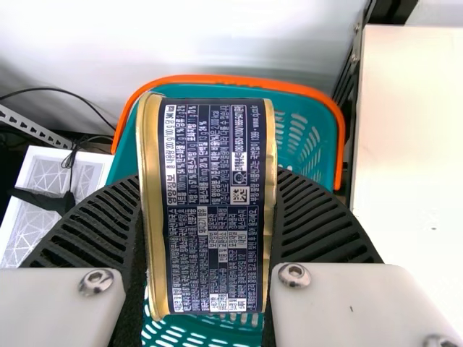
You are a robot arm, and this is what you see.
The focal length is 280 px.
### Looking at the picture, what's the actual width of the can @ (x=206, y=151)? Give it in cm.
Roughly 4.8 centimeters.

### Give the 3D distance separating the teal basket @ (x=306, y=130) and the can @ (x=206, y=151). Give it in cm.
Straight line: 32.6 centimeters.

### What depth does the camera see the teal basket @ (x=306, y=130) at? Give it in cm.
Around 40.1 centimeters.

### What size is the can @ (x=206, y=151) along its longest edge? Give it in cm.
I make the can @ (x=206, y=151) about 8.4 centimeters.

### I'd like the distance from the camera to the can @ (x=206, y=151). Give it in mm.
Around 99 millimeters.

